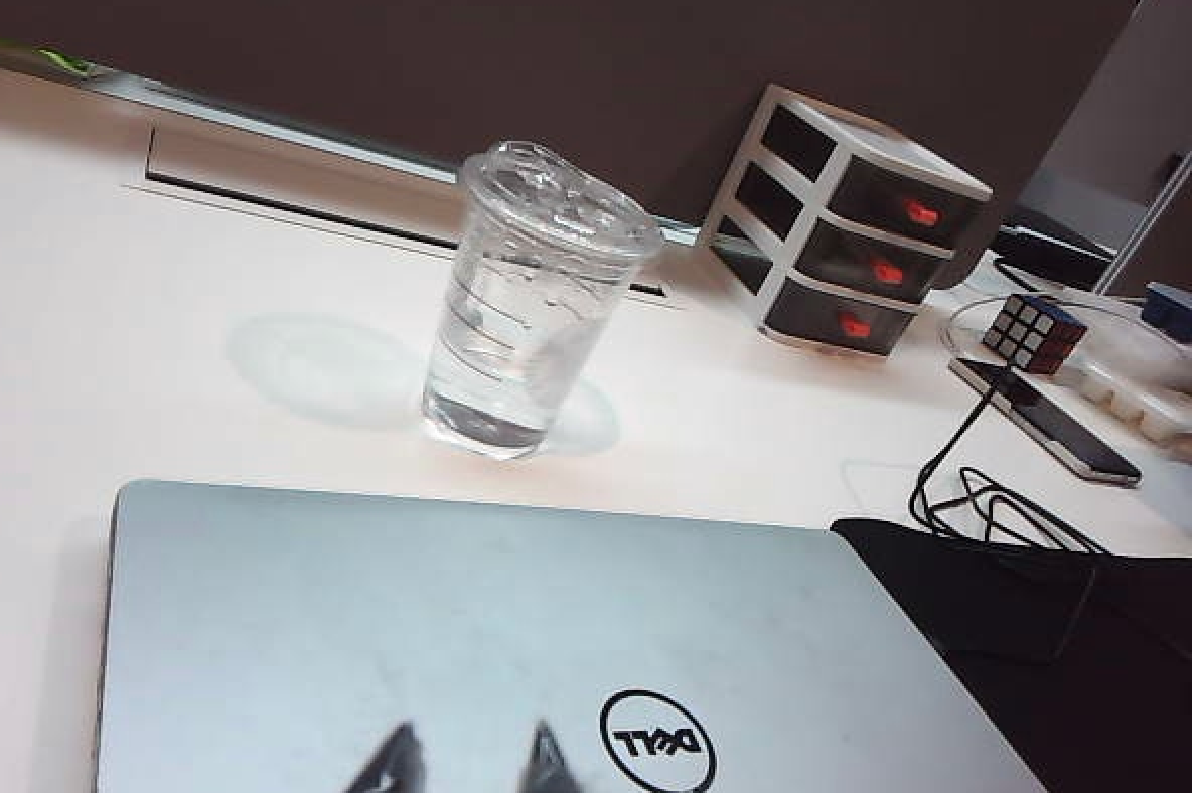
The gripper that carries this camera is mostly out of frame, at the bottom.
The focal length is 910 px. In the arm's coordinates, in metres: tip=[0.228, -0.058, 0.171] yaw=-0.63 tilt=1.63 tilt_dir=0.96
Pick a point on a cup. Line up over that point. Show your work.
Cup: pixel (554, 246)
Going straight down, the gripper lands: below the image
Gap right in the image ≈ 0.012 m
Gap up in the image ≈ 0.286 m
Image right, in the arm's axes = (cos(yaw), sin(yaw)) = (cos(-0.63), sin(-0.63)) = (0.808, -0.589)
Image up, in the arm's axes = (-sin(yaw), cos(yaw)) = (0.589, 0.808)
Move = gap right × image right + gap up × image up = 0.012 × (0.808, -0.589) + 0.286 × (0.589, 0.808) = (0.178, 0.224) m
Goal = tip + move = (0.228, -0.058) + (0.178, 0.224) = (0.406, 0.166) m
Length of the move = √(0.178² + 0.224²) = 0.286 m
Already lined up (within 0.02 m)? 0.286 ≥ 0.02, so no
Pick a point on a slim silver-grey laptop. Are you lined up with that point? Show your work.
Slim silver-grey laptop: pixel (746, 705)
Going straight down, the gripper lands: below the image
Gap right in the image ≈ 0.119 m
Gap up in the image ≈ 0.172 m
Image right, in the arm's axes = (cos(yaw), sin(yaw)) = (cos(-0.63), sin(-0.63)) = (0.808, -0.589)
Image up, in the arm's axes = (-sin(yaw), cos(yaw)) = (0.589, 0.808)
Move = gap right × image right + gap up × image up = 0.119 × (0.808, -0.589) + 0.172 × (0.589, 0.808) = (0.197, 0.069) m
Goal = tip + move = (0.228, -0.058) + (0.197, 0.069) = (0.425, 0.011) m
Length of the move = √(0.197² + 0.069²) = 0.209 m
Lined up (within 0.02 m)? 0.209 ≥ 0.02, so no
